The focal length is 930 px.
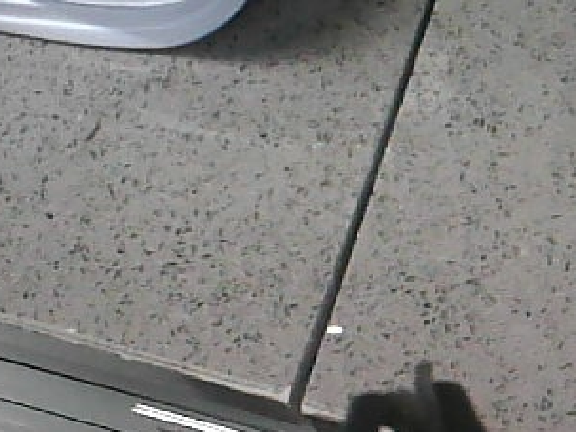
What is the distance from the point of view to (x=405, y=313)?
29.5 cm

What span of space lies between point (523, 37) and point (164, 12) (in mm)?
127

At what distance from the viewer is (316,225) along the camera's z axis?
1.031 feet

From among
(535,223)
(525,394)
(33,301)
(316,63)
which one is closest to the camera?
(525,394)

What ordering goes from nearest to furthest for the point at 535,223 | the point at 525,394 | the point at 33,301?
the point at 525,394, the point at 535,223, the point at 33,301

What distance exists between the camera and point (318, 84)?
33.8 centimetres

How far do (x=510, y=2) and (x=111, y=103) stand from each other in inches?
5.92

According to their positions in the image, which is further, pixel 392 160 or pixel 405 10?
pixel 405 10

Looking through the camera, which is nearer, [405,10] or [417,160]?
[417,160]

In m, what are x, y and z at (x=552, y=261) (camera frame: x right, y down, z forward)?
(0.085, 0.015, 0.293)

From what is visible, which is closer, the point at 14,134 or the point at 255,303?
the point at 255,303

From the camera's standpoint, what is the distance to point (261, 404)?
0.304 metres

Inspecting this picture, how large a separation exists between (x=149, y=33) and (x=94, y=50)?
0.030m

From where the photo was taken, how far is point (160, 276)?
31.6 cm

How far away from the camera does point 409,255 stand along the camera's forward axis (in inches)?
11.95

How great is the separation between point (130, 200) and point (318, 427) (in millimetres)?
101

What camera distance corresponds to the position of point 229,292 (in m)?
0.310

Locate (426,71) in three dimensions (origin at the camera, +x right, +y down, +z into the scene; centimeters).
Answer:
(5.0, -5.2, 33.2)

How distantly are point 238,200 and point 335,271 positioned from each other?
0.043m

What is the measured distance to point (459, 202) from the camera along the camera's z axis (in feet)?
1.010

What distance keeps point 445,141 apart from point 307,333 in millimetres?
82

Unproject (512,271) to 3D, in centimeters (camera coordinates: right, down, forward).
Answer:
(7.2, 1.8, 29.5)

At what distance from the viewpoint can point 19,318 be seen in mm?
319
